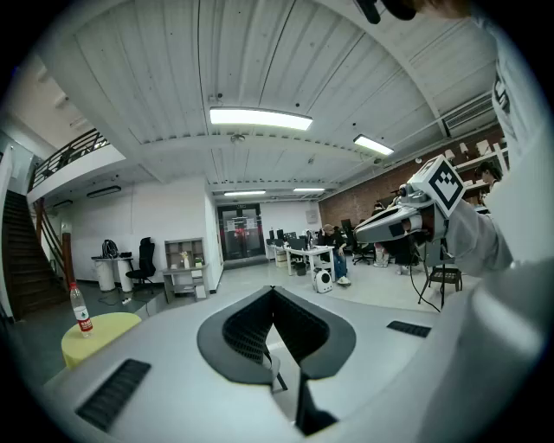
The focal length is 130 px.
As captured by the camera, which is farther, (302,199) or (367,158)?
(302,199)

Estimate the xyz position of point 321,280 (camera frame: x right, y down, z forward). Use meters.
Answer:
(0.831, 1.060, 2.147)

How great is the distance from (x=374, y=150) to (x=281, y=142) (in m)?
2.578

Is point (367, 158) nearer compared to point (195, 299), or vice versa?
point (195, 299)

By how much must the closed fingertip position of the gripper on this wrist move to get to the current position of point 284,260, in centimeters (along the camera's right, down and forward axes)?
(31.2, 130.7, 429.0)

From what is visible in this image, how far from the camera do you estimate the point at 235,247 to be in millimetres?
5123

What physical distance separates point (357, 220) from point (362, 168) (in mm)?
1893

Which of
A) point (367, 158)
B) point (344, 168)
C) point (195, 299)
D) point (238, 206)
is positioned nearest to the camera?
point (195, 299)

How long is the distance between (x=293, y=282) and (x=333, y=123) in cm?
337.2

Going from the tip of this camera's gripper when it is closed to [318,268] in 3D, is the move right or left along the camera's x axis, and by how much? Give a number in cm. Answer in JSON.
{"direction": "right", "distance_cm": 82.4}

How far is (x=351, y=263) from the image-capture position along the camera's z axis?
3451 millimetres

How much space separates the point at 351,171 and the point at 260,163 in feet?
10.215

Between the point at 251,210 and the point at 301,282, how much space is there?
3.693 meters

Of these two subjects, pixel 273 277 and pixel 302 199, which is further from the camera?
pixel 302 199

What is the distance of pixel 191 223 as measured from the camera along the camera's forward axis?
8.804 feet

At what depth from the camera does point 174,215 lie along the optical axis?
8.419 feet

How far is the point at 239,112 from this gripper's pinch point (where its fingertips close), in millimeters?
1596

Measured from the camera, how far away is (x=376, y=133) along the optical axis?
79.16 inches

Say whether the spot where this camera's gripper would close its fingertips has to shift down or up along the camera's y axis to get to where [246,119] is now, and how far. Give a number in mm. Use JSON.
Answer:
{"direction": "up", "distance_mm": 1188}

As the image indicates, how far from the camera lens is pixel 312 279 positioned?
2360 mm

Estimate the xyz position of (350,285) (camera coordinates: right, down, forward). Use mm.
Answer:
(1457, 1236, 2190)

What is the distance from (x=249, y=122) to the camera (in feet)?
4.158

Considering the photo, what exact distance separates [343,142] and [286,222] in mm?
3725

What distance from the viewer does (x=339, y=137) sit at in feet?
7.274

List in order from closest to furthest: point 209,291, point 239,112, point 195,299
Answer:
point 239,112 → point 195,299 → point 209,291

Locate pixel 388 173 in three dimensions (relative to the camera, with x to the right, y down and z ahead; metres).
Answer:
(3.499, -1.495, 3.162)

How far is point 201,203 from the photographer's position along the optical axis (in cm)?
281.2
